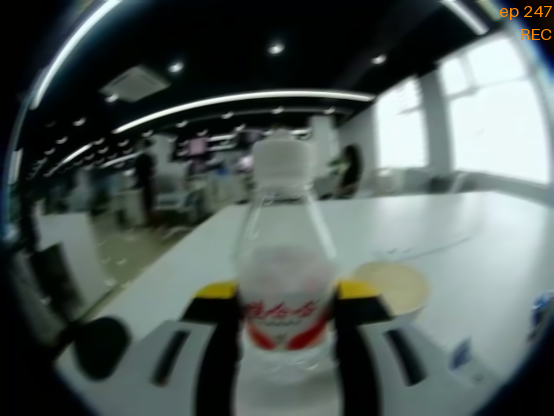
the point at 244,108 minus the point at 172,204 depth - 2.18 m
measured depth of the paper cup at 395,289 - 0.11 m
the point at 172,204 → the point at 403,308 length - 2.66 m
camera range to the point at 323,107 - 4.60 m
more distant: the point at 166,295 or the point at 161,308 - the point at 166,295
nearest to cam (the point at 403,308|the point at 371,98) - the point at 403,308
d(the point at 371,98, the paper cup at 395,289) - 4.66 m
